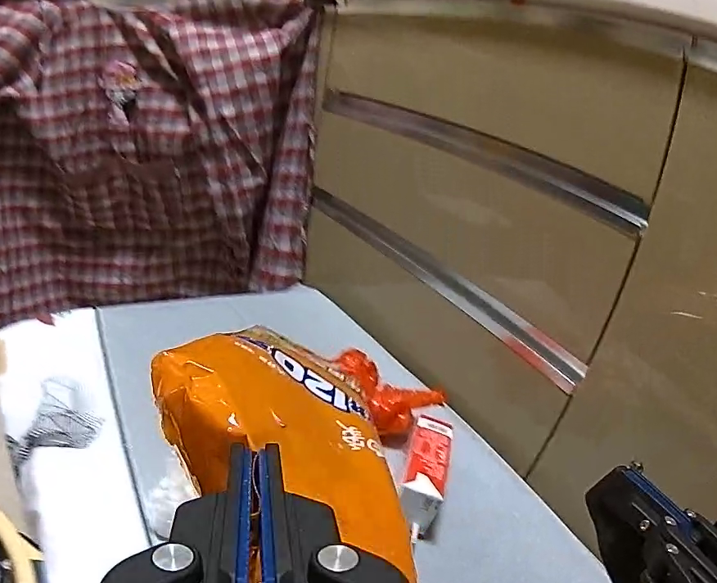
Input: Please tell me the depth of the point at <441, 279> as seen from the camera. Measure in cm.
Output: 64.5 cm
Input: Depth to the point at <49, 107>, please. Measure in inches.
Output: 33.5 in
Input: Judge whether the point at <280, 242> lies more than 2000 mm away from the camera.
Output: No
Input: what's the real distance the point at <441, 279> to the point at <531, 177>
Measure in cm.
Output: 18.7 cm
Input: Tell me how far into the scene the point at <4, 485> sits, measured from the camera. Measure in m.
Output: 0.627 m
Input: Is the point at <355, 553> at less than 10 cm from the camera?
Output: Yes
